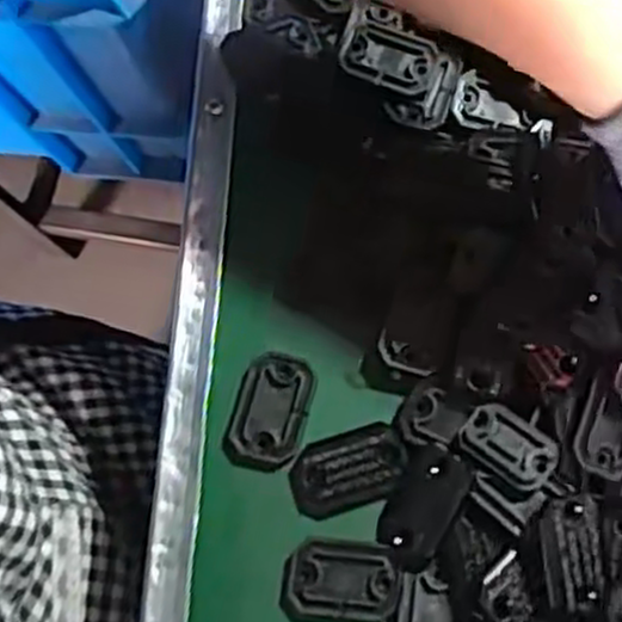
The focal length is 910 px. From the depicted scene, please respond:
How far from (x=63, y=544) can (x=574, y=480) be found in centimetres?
22.2

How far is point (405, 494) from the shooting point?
1.156ft

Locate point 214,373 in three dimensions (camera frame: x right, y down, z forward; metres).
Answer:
(-0.038, 0.024, 0.382)

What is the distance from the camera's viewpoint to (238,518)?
365 millimetres

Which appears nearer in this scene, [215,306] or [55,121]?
[215,306]

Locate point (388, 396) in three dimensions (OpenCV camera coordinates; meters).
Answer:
(0.032, 0.034, 0.371)

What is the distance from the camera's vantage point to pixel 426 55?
388 mm

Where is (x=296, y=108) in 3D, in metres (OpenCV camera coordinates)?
(-0.006, -0.089, 0.402)

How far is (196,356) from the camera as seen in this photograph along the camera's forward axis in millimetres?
385

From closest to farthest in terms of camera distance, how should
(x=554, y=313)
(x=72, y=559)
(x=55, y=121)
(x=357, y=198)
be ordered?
1. (x=554, y=313)
2. (x=357, y=198)
3. (x=72, y=559)
4. (x=55, y=121)

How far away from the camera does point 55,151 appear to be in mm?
713

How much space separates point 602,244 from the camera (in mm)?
344

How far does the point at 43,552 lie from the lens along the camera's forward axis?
413mm

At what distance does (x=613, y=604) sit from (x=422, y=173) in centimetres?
18.4

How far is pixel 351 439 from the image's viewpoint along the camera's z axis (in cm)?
36.3

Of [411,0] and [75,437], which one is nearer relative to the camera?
[411,0]

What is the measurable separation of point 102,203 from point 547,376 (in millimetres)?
834

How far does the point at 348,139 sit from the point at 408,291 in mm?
75

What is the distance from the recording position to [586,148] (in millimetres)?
346

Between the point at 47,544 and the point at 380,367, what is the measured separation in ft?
0.54

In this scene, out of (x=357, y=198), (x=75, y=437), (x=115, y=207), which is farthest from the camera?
(x=115, y=207)

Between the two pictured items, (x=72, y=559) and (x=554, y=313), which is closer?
(x=554, y=313)

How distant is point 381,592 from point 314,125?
0.636 ft
